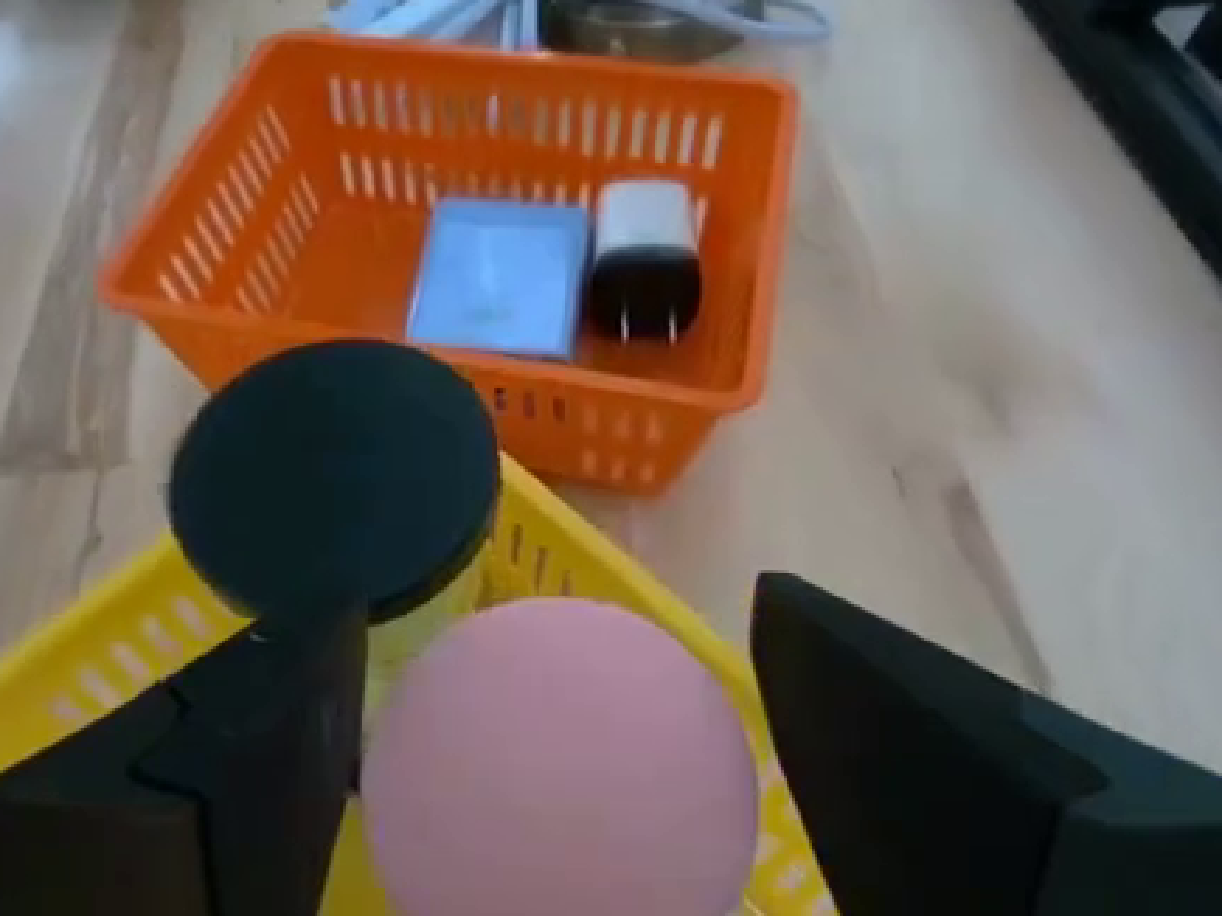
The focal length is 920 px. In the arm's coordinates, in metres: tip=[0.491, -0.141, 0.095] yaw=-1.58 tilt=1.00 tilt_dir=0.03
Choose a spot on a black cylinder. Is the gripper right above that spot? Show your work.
Black cylinder: at (338, 473)
Spot straight below the gripper: (556, 837)
Error right in the image ≈ -0.030 m
Error up in the image ≈ 0.024 m
Image right, in the arm's axes = (cos(yaw), sin(yaw)) = (cos(-1.58), sin(-1.58)) = (-0.009, -1.000)
Image up, in the arm's axes = (-sin(yaw), cos(yaw)) = (1.000, -0.009)
Move = error right · image right + error up · image up = -0.030 · (-0.009, -1.000) + 0.024 · (1.000, -0.009) = (0.024, 0.030) m
New position = tip + move = (0.491, -0.141) + (0.024, 0.030) = (0.515, -0.111) m
Distance to move = √(0.024² + 0.030²) = 0.038 m
Lined up (within 0.02 m)? 0.038 ≥ 0.02, so no
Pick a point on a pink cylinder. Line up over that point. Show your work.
Pink cylinder: at (557, 748)
Spot straight below the gripper: (556, 837)
Error right in the image ≈ -0.003 m
Error up in the image ≈ -0.025 m (measured parallel to the ground, though from here the point appears above the landing spot)
Image right, in the arm's axes = (cos(yaw), sin(yaw)) = (cos(-1.58), sin(-1.58)) = (-0.009, -1.000)
Image up, in the arm's axes = (-sin(yaw), cos(yaw)) = (1.000, -0.009)
Move = error right · image right + error up · image up = -0.003 · (-0.009, -1.000) + (-0.025) · (1.000, -0.009) = (-0.025, 0.003) m
New position = tip + move = (0.491, -0.141) + (-0.025, 0.003) = (0.466, -0.138) m
Distance to move = √((-0.025)² + 0.003²) = 0.025 m
Already lined up (within 0.02 m)? 0.025 ≥ 0.02, so no
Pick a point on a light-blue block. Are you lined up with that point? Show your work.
Light-blue block: at (495, 276)
Spot straight below the gripper: (556, 837)
Error right in the image ≈ -0.010 m
Error up in the image ≈ 0.134 m
Image right, in the arm's axes = (cos(yaw), sin(yaw)) = (cos(-1.58), sin(-1.58)) = (-0.009, -1.000)
Image up, in the arm's axes = (-sin(yaw), cos(yaw)) = (1.000, -0.009)
Move = error right · image right + error up · image up = -0.010 · (-0.009, -1.000) + 0.134 · (1.000, -0.009) = (0.134, 0.009) m
New position = tip + move = (0.491, -0.141) + (0.134, 0.009) = (0.625, -0.132) m
Distance to move = √(0.134² + 0.009²) = 0.134 m
Lined up (within 0.02 m)? 0.134 ≥ 0.02, so no
